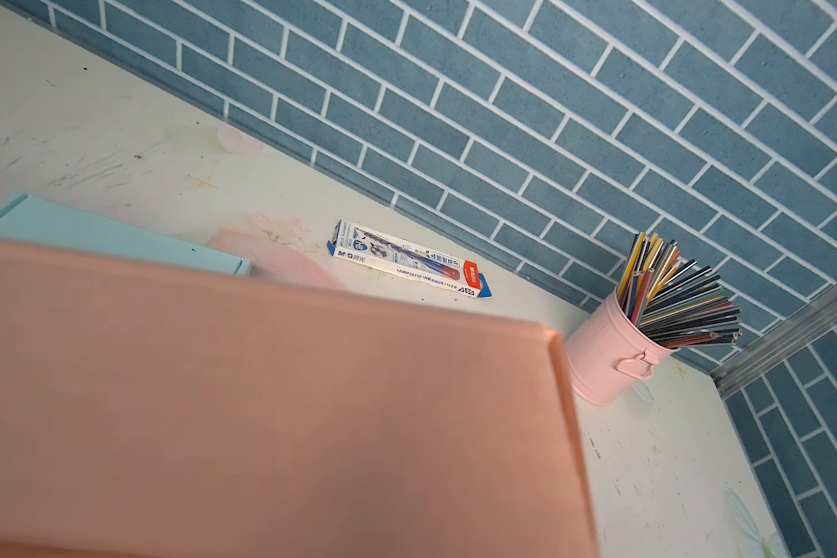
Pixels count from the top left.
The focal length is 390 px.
Is the robot hand farther left than the pen carton near [371, 248]? True or false?
Answer:
false
The spot occupied by the teal box near [30, 219] is where the pen carton near [371, 248] needs to end up; what move in the camera's left/right, up/down and forward/back directions gets it there? Report lengths in centimetres.
Answer:
19.2 to the left; 0.6 up; 18.7 back
